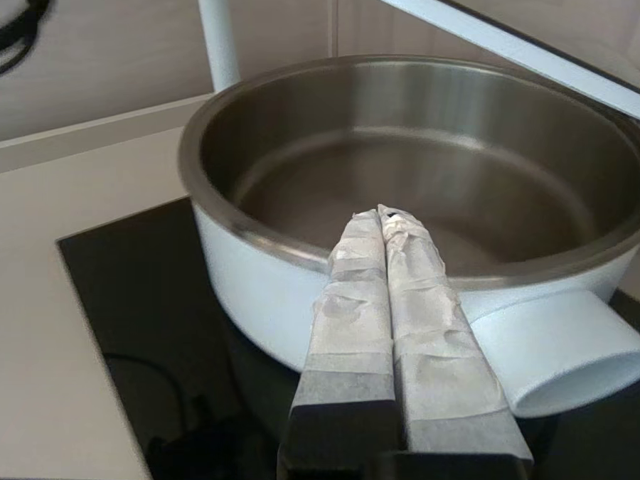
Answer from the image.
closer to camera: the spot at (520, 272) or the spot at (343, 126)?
The spot at (520, 272)
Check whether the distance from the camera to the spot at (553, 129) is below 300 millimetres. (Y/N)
N
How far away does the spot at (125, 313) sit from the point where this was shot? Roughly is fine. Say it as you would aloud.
Three hundred fifty-nine millimetres
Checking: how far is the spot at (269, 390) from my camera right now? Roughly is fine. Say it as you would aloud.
Two hundred ninety-nine millimetres
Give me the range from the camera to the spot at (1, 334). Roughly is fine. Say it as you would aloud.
Three hundred forty-nine millimetres
